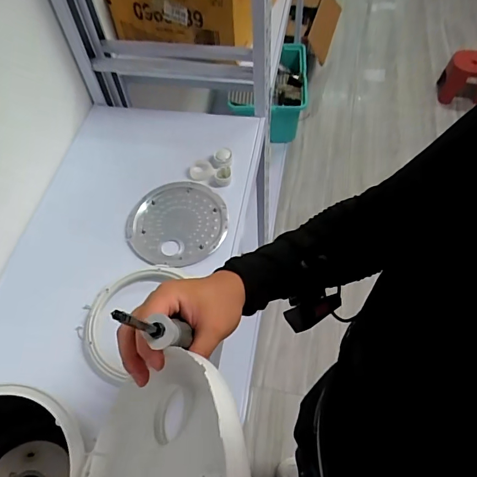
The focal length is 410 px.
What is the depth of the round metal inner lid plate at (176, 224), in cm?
75.8
